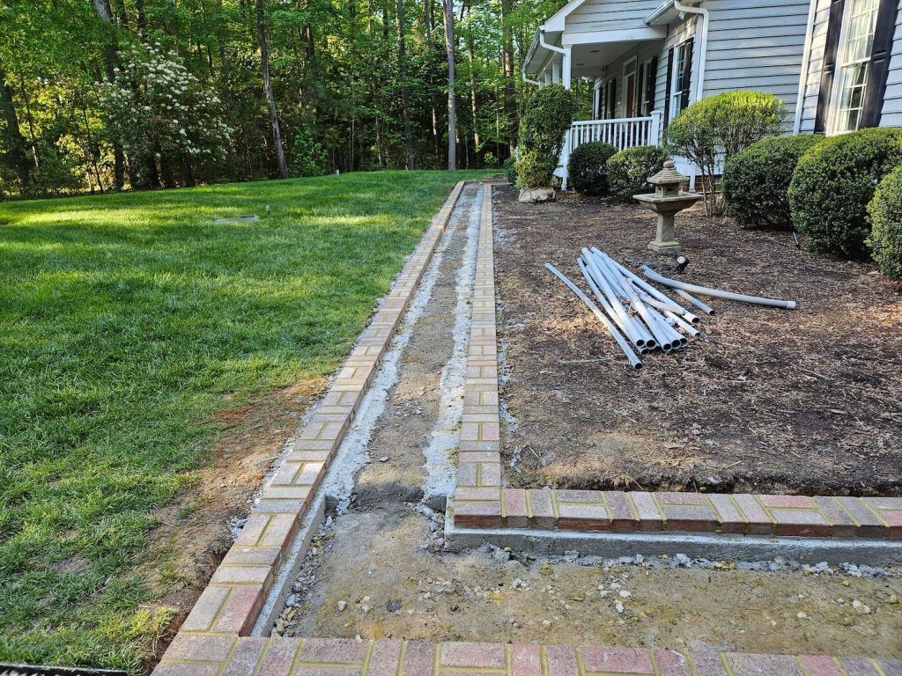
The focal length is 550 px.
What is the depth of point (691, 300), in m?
4.248
